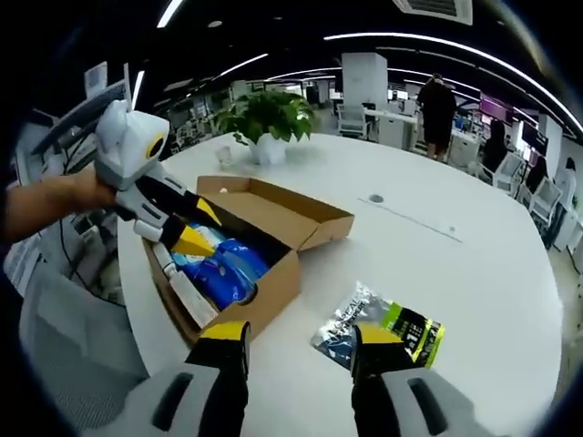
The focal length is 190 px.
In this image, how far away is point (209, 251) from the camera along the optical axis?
20.7cm

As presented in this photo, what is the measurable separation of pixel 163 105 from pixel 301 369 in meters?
7.195

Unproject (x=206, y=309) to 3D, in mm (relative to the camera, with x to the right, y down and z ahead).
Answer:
(-107, 87, 191)

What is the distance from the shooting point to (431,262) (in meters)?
0.294

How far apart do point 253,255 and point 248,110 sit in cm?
52.3

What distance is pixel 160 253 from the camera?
306 mm

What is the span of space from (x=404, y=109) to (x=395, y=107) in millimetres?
233

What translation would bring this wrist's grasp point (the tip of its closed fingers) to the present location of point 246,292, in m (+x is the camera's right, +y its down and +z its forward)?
(-0.077, 0.017, 0.097)

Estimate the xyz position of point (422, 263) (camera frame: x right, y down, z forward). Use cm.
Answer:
(22.1, 5.3, 29.5)

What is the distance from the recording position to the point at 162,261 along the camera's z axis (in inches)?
11.60

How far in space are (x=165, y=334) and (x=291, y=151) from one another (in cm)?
83.0

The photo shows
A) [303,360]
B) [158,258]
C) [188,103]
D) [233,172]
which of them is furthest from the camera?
[188,103]

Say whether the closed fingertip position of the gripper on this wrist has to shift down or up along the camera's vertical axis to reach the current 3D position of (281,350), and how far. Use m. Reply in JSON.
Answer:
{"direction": "down", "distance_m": 0.093}

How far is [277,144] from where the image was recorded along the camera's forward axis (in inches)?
26.78

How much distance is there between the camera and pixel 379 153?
771 mm

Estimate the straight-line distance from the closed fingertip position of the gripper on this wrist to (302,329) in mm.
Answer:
128

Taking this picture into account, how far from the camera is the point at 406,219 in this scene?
0.392m

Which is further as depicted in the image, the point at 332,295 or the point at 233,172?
the point at 233,172

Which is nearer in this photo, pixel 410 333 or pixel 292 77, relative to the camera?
pixel 410 333

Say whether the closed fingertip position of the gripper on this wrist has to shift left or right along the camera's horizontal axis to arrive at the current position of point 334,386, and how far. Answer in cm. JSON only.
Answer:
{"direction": "right", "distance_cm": 2.9}

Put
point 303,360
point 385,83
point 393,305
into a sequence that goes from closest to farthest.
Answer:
point 303,360
point 393,305
point 385,83

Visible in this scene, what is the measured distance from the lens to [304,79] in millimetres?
4612

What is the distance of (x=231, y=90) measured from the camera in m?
4.729

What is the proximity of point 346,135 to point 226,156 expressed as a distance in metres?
2.899

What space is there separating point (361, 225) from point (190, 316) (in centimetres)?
34.8

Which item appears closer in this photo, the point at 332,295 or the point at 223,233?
the point at 332,295

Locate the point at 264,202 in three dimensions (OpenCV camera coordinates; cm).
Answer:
(-7.9, -7.1, 42.4)
